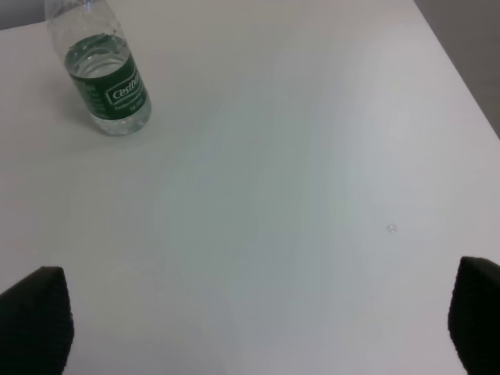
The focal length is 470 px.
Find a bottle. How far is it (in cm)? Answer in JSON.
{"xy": [105, 83], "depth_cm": 41.8}
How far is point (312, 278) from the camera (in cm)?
37.2
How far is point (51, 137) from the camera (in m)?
0.485
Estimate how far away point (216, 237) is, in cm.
40.0
